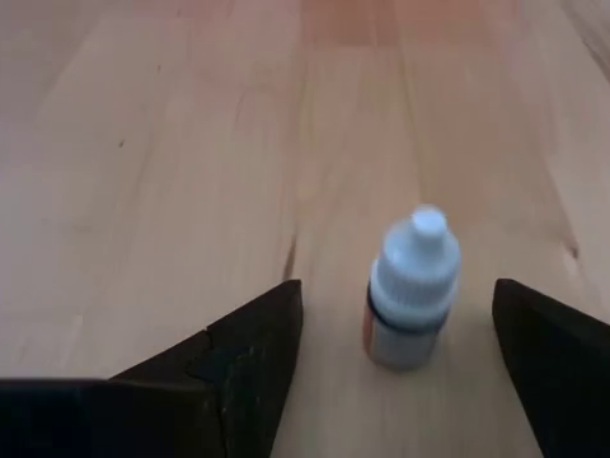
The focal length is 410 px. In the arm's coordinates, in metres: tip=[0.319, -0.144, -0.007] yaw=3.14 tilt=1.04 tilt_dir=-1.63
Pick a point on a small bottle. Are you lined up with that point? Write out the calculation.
Small bottle: pixel (414, 267)
Spot straight below the gripper: (396, 311)
Error right in the picture ≈ -0.003 m
Error up in the picture ≈ -0.013 m (measured in the arm's xy plane; from this camera angle, the point appears above the landing spot)
Picture right, in the arm's axes = (cos(yaw), sin(yaw)) = (cos(3.14), sin(3.14)) = (-1.000, 0.002)
Picture up, in the arm's axes = (-sin(yaw), cos(yaw)) = (-0.002, -1.000)
Move = error right × picture right + error up × picture up = -0.003 × (-1.000, 0.002) + (-0.013) × (-0.002, -1.000) = (0.003, 0.013) m
Target = tip + move = (0.319, -0.144) + (0.003, 0.013) = (0.322, -0.131) m
Length of the move = √(0.003² + 0.013²) = 0.013 m
Lined up (within 0.02 m)? 0.013 < 0.02, so yes
